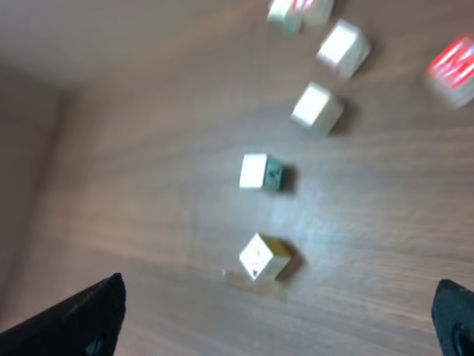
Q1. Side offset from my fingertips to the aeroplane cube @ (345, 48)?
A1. 2.3 in to the right

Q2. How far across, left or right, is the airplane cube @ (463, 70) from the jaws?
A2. 5.0 in to the right

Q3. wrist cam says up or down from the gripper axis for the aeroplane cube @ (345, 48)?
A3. up

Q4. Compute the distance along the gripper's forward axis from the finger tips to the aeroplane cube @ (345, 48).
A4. 9.6 in

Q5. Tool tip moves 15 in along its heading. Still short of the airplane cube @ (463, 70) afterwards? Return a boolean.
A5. false

